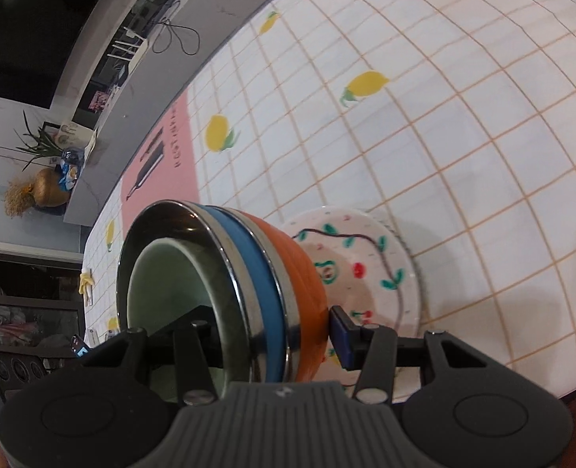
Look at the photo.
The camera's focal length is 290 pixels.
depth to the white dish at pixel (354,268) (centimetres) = 20.7
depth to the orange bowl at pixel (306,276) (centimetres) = 13.0
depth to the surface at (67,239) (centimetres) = 216.4
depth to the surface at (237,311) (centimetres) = 10.6
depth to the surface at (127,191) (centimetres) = 58.8
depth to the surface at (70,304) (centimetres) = 208.4
